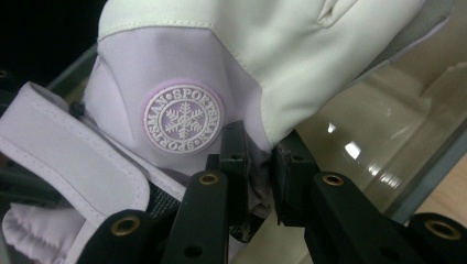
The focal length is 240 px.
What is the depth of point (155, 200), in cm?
9.7
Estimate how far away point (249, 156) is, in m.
0.091
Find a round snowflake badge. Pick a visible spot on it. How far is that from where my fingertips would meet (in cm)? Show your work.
Where the fingertips would meet: pixel (252, 145), depth: about 11.2 cm
Round snowflake badge: pixel (183, 117), depth: about 8.6 cm
Forward = object depth - fingertip depth = 8.6 - 11.2 = -2.6 cm
Right of the fingertips: about -2.7 cm
Down from the fingertips: about -1.2 cm
Straight-line distance = sqrt(forward^2 + right^2 + down^2) = sqrt((-2.6)^2 + (-2.7)^2 + (-1.2)^2) = 3.9 cm
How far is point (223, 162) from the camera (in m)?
0.074
